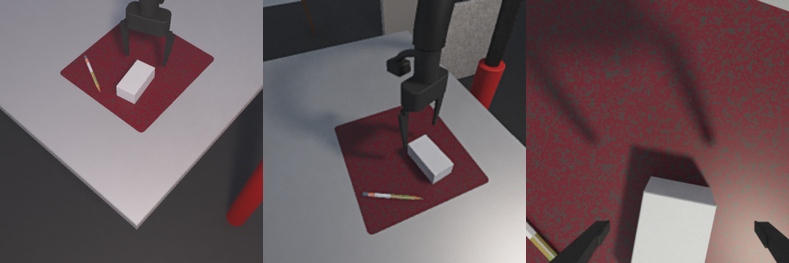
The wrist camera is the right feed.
<question>Need the vertical delta between the gripper's pointing axis and the pencil in end-effector coordinates.
(a) up: 33 millimeters (b) down: 33 millimeters</question>
<answer>b</answer>
<question>How far are the fingers' ends from the box?
(a) 44 millimeters (b) 24 millimeters (c) 13 millimeters</question>
<answer>b</answer>
<question>For alignment with the pencil, would you move the gripper left or right?
(a) right (b) left</question>
<answer>b</answer>
